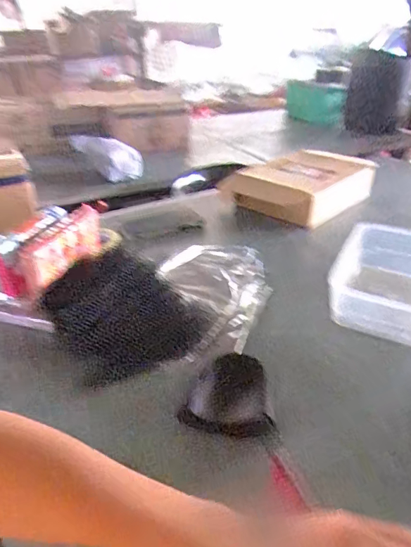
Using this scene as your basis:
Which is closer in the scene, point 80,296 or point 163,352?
point 163,352

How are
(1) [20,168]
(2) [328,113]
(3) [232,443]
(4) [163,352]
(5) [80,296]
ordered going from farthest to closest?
1. (2) [328,113]
2. (1) [20,168]
3. (5) [80,296]
4. (4) [163,352]
5. (3) [232,443]

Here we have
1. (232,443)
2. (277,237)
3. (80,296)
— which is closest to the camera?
(232,443)

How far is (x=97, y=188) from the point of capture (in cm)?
164.1

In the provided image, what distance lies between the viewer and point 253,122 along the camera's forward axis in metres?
2.535

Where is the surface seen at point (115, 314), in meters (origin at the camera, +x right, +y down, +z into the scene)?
(-0.126, 0.057, 0.589)

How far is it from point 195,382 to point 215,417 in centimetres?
5.8

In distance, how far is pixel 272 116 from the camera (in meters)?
2.600

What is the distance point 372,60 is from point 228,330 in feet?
7.631

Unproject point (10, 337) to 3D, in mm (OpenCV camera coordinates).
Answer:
(-276, 90, 600)

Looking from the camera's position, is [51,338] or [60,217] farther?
[60,217]

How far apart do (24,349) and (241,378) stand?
0.309 m

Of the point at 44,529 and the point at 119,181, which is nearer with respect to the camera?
the point at 44,529

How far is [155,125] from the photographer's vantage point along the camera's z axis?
215.4 centimetres

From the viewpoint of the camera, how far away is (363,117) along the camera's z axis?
2.621 m

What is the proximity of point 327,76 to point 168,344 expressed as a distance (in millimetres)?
2371

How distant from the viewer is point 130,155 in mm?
1554

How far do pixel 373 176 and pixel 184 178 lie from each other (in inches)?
28.02

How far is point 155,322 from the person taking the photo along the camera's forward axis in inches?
23.18

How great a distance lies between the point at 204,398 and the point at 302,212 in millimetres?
553

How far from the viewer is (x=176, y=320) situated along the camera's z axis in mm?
593

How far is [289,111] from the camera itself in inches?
103.17

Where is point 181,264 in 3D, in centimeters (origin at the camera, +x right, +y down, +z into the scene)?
(-4.3, -1.5, 74.3)
